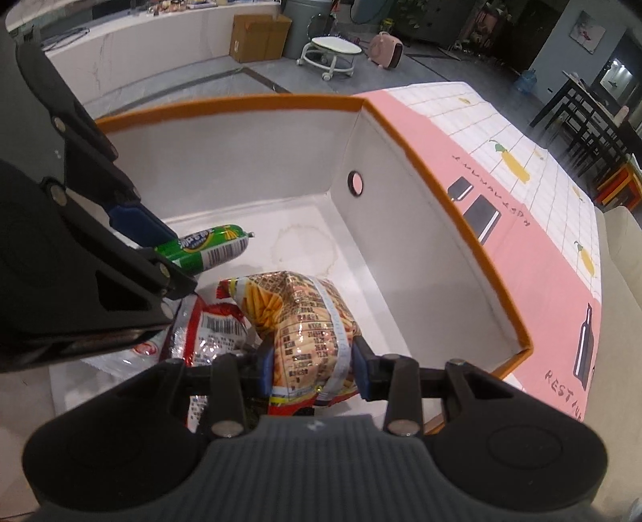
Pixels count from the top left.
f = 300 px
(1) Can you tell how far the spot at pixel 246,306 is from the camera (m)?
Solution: 0.138
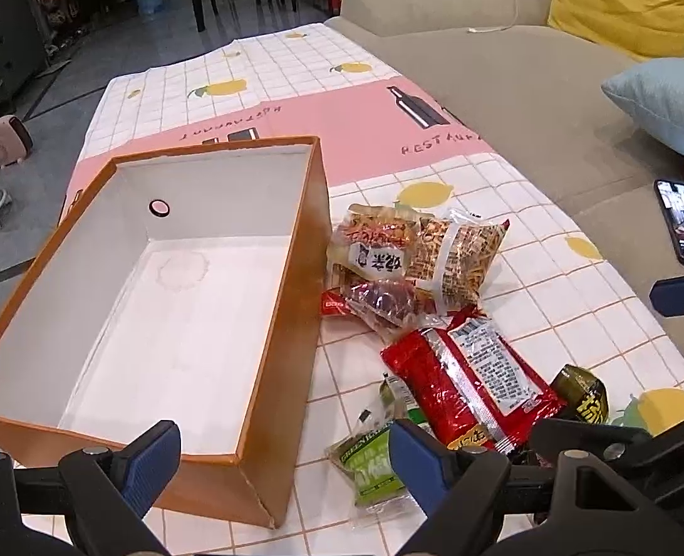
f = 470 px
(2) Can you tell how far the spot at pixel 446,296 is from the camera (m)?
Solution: 0.368
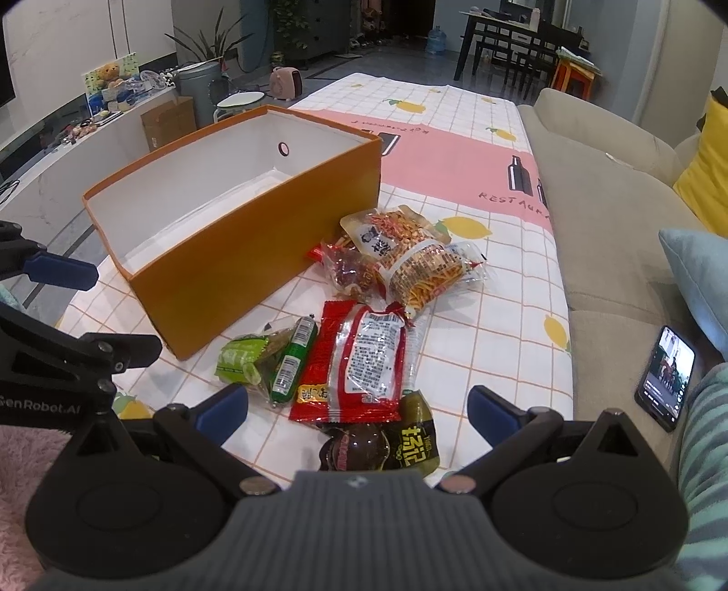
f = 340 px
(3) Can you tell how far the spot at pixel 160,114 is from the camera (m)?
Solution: 1.325
